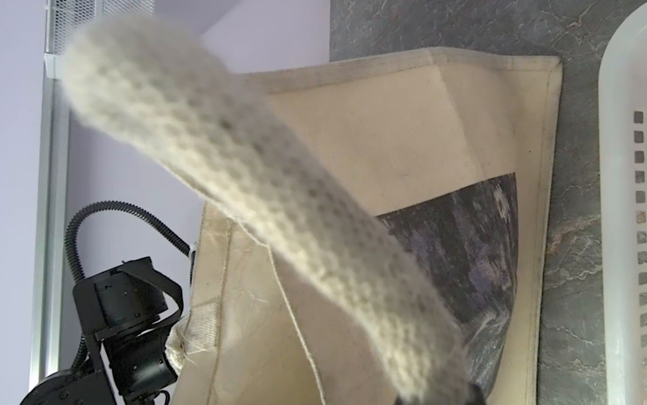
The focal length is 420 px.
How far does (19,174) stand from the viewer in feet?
2.28

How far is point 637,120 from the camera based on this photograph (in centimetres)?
19.4

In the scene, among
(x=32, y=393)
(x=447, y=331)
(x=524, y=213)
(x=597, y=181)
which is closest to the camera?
(x=447, y=331)

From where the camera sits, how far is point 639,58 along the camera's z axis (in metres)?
0.18

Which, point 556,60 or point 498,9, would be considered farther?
point 498,9

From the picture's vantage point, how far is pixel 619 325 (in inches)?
7.71

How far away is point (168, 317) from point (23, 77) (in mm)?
405

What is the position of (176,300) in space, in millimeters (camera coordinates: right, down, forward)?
(-149, 97, 526)

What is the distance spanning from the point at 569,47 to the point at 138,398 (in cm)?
52.1

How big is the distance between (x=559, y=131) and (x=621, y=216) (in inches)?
6.54

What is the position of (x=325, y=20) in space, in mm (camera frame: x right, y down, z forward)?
(10, -343, 850)

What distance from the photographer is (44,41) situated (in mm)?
695

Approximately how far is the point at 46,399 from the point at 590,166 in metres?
0.51

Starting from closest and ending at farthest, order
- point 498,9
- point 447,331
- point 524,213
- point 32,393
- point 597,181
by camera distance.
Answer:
point 447,331
point 597,181
point 524,213
point 498,9
point 32,393

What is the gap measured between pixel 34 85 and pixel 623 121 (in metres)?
0.75

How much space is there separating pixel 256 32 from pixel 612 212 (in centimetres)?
72.6

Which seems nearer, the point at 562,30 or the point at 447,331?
the point at 447,331

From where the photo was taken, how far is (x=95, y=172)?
2.374 feet

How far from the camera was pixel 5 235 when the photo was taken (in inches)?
27.38

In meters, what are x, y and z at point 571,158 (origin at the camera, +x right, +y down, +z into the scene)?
(0.215, -0.035, 0.326)

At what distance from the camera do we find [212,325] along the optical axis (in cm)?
36.3

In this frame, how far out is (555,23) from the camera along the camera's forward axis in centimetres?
33.7

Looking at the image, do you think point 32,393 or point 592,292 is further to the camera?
point 32,393
